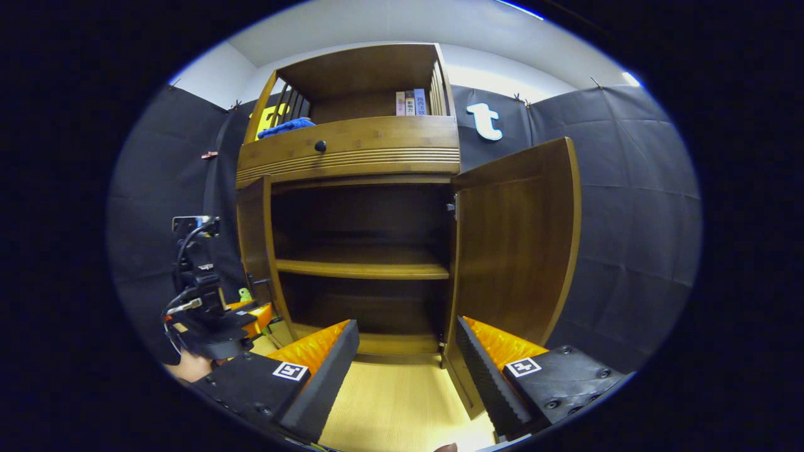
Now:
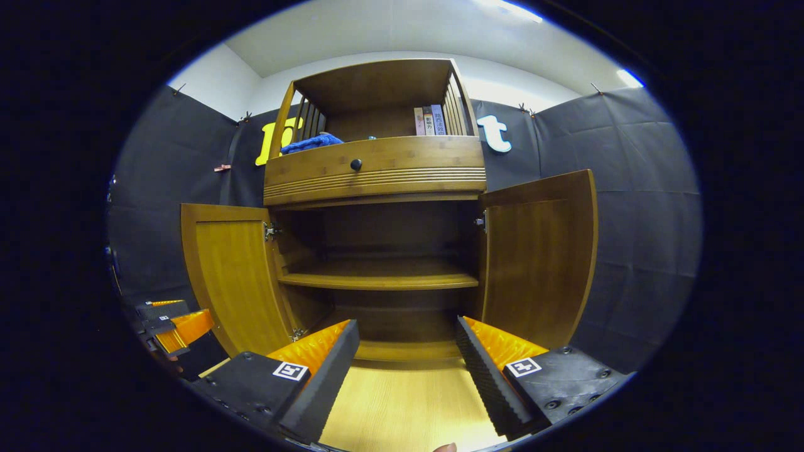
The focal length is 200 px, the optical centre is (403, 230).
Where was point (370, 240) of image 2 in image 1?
[347, 226]
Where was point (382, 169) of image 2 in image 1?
[347, 150]
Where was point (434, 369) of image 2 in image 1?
[406, 364]
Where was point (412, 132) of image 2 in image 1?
[395, 117]
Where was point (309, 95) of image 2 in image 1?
[292, 82]
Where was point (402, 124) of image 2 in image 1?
[384, 108]
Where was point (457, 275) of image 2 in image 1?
[429, 265]
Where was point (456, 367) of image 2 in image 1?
[429, 364]
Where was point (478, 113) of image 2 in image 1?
[469, 100]
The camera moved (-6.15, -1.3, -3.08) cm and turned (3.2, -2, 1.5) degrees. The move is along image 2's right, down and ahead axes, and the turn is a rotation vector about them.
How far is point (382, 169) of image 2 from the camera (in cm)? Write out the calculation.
In image 1: (347, 150)
Lens distortion: too large to triangulate
Depth by eye ≈ 42.3 cm
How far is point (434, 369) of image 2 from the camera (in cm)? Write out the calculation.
In image 1: (406, 364)
Lens distortion: too large to triangulate
Depth by eye ≈ 50.2 cm
